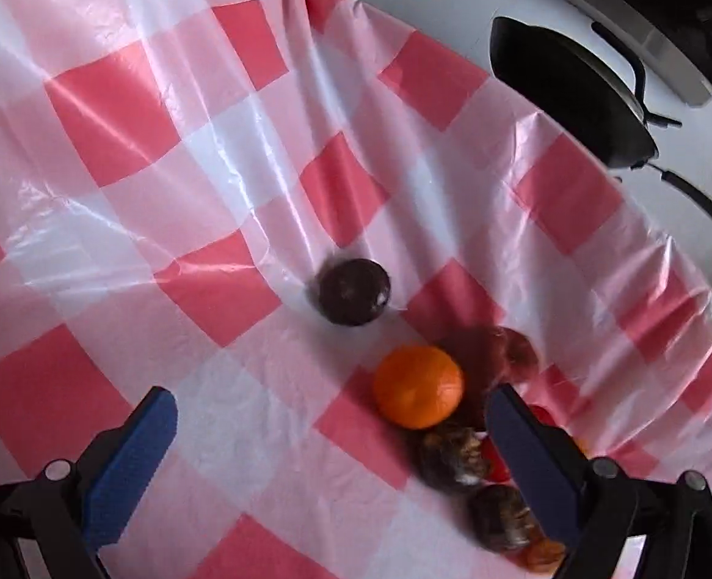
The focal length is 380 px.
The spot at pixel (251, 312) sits 199 mm from the camera.
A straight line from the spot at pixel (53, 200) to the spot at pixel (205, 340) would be 98 mm long.
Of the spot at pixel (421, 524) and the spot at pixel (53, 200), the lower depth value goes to the spot at pixel (53, 200).
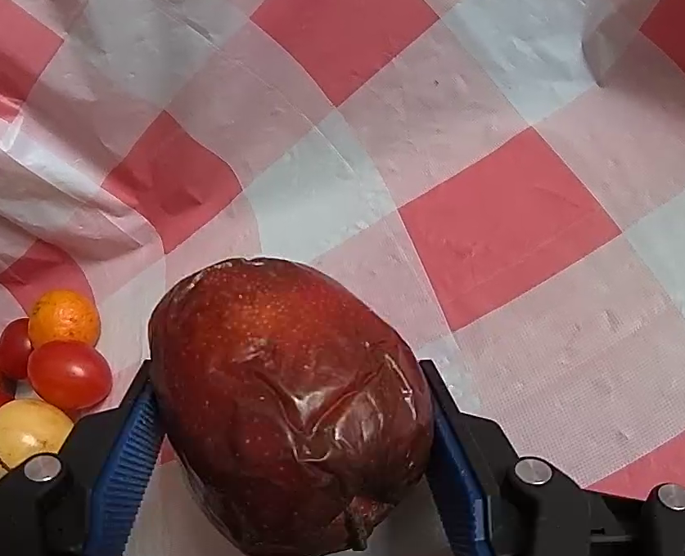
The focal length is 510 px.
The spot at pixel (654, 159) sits 127 mm from the camera.
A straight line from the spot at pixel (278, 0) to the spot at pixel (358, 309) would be 138 mm long.
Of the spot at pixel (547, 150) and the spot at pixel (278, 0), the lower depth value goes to the spot at pixel (547, 150).
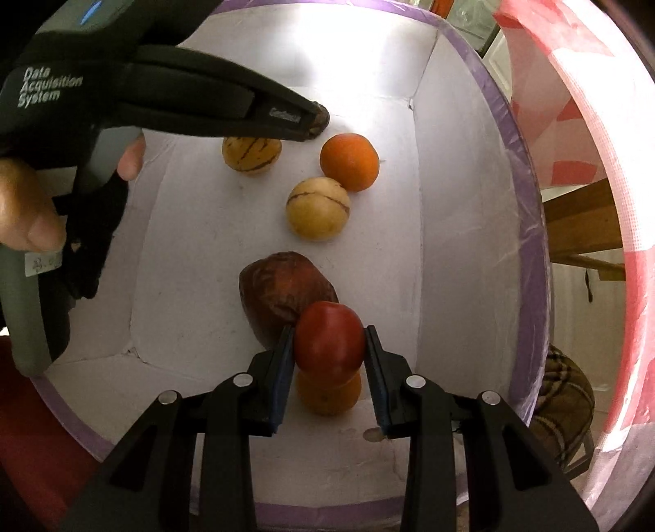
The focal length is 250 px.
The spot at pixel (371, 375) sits 90 mm from the camera.
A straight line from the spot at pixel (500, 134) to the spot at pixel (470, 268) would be 75 mm long.
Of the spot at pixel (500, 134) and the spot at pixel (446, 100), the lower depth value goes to the spot at pixel (500, 134).
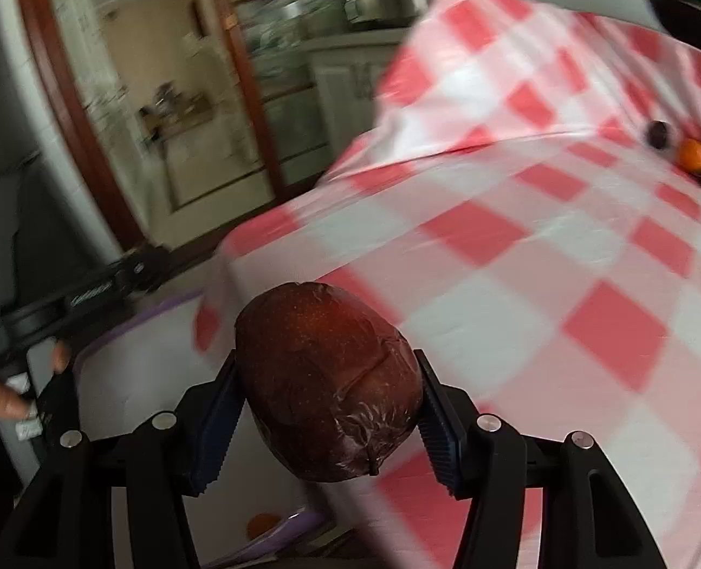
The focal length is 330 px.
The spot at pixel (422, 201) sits 238 mm from the camera.
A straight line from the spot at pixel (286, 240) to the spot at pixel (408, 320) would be 110 mm long.
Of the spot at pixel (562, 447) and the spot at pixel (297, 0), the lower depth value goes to the spot at pixel (562, 447).
